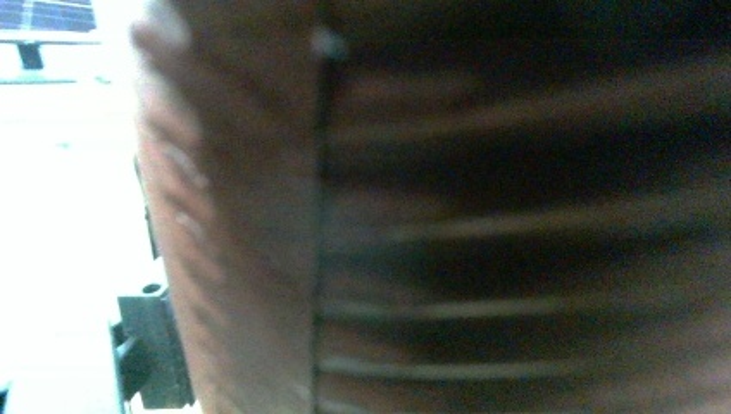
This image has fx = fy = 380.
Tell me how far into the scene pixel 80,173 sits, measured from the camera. 1224 millimeters
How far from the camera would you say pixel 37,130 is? 1157 millimeters
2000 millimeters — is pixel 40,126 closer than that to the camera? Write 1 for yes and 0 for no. 1
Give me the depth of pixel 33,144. 1154 millimeters
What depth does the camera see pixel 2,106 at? 1101 millimeters
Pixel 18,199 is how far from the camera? 1123 millimeters
